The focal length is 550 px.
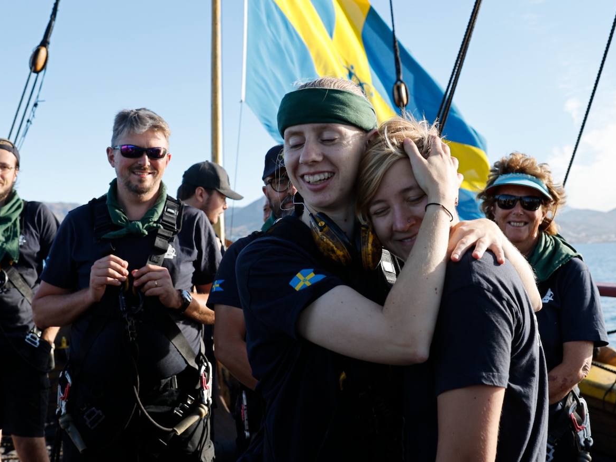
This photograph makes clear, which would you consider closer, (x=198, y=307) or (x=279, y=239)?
(x=279, y=239)

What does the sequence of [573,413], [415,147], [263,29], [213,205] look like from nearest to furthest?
[415,147]
[573,413]
[213,205]
[263,29]

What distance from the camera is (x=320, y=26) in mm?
7394

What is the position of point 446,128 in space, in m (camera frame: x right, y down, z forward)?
(1.95, -1.44, 7.70)

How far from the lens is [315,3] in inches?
289

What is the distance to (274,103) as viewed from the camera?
7.04 m

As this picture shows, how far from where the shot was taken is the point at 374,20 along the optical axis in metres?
7.62

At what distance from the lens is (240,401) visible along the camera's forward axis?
292 cm

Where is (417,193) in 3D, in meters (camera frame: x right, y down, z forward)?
(0.33, -0.11, 1.64)

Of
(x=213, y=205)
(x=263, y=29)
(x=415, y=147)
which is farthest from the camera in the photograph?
(x=263, y=29)

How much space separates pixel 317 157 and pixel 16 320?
10.7 ft

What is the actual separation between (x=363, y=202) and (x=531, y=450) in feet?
2.78

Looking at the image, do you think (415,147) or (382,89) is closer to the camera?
(415,147)

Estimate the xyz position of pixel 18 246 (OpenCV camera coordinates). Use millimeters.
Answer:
(-2181, 119, 4117)

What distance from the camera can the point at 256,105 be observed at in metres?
7.03

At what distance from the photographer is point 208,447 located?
3180 millimetres

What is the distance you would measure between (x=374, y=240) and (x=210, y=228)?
2.02 meters

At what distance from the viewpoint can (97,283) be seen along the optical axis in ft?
9.34

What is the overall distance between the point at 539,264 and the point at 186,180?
304 centimetres

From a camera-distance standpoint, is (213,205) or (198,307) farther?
(213,205)

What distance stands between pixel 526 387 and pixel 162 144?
2.58m

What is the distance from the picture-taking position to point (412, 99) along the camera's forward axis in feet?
26.0

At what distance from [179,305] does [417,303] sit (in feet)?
6.46
